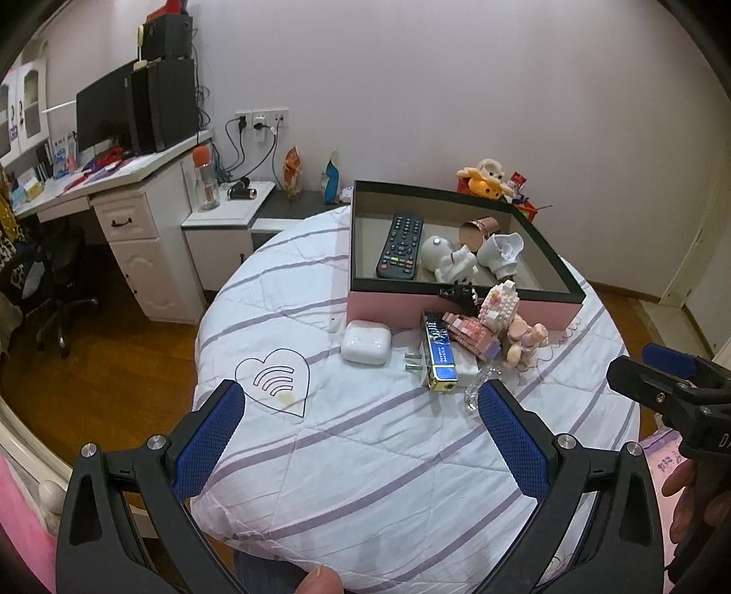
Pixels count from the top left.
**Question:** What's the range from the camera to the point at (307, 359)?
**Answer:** 9.5in from the camera.

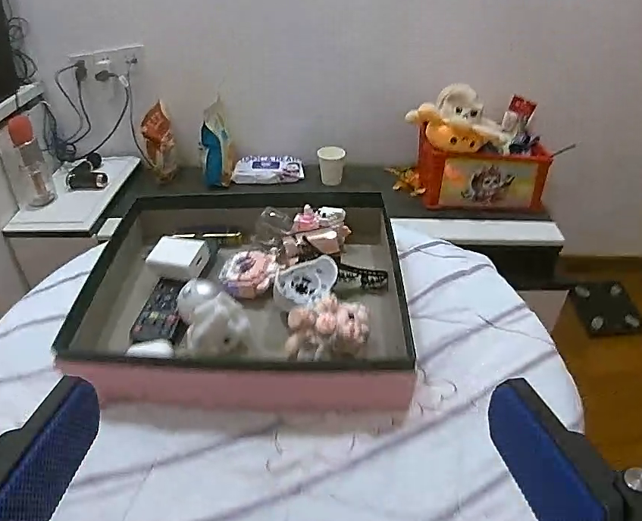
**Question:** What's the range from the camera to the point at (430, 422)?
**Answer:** 13.3in from the camera.

